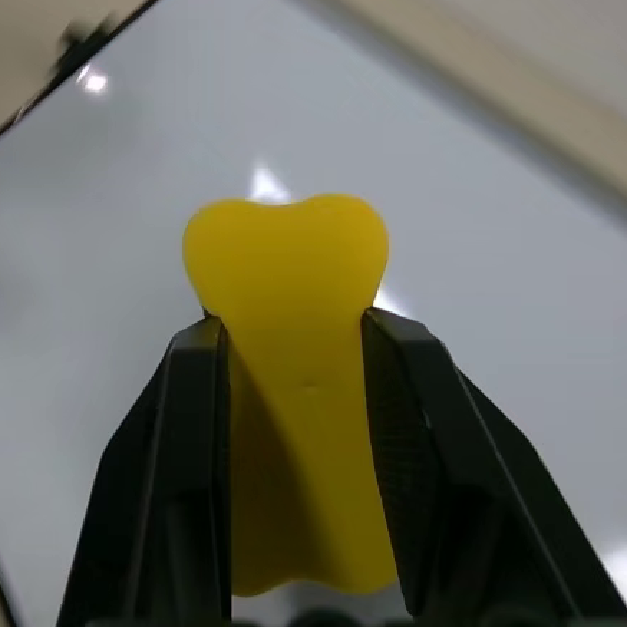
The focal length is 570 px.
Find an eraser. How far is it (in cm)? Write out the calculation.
Position in the image: (287, 370)
Endpoints: (283, 202), (294, 579)
Apparent size = sqrt((294 - 283)**2 + (579 - 202)**2) = 377 px
Real size ~ 6.4 cm
Depth = focal length * real size / apparent size = 570 * 6.4 / 377 = 9.7 cm
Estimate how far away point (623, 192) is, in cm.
14.1
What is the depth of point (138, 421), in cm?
7.2
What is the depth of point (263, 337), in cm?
9.8
